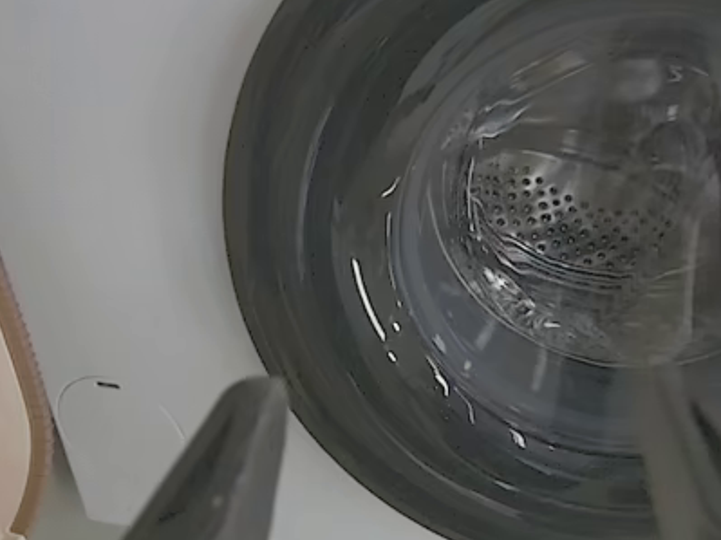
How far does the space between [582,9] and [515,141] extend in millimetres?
104

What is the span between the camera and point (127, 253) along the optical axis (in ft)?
2.23

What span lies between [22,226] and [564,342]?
16.33 inches

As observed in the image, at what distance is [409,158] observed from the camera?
0.57 meters

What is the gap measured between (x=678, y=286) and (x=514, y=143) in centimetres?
15.2

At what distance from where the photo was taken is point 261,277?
606 millimetres

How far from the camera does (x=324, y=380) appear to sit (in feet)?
2.09

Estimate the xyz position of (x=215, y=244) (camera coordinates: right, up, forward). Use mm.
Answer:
(-100, 18, 648)

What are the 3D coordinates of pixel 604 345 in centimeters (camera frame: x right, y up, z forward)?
(17.8, -5.4, 62.6)

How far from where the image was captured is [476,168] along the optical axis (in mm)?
585

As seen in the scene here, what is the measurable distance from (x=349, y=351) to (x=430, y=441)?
0.09 m

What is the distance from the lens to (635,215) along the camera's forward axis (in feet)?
1.90

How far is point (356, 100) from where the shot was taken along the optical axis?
1.760 ft

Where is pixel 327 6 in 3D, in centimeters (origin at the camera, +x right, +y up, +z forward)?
(-1.6, 14.7, 51.1)

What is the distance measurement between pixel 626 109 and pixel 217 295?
1.050 ft

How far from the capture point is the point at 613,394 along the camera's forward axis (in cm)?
62.7

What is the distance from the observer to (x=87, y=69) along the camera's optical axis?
61.8 cm

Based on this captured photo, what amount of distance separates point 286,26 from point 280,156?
7.9 cm
